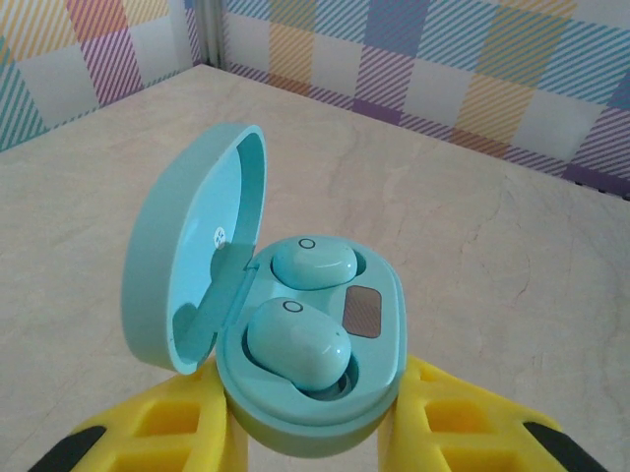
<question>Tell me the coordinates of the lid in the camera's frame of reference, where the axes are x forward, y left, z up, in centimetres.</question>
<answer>(6.0, 1.9, 0.2)</answer>
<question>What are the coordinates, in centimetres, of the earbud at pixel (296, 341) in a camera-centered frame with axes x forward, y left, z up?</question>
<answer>(7.0, 0.2, -1.9)</answer>
